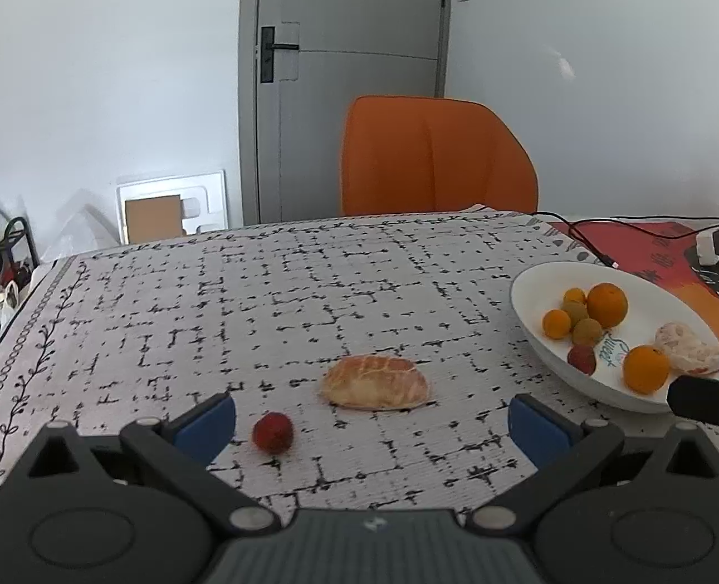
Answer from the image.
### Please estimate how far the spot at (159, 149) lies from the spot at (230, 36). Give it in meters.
0.53

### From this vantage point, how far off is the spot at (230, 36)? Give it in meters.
1.33

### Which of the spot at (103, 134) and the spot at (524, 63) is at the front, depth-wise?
spot at (524, 63)

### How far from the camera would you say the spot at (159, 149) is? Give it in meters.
1.47

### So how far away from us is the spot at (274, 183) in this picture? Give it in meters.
1.69

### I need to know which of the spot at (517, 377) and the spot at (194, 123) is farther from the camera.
spot at (194, 123)

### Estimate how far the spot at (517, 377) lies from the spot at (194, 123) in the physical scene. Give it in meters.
1.59

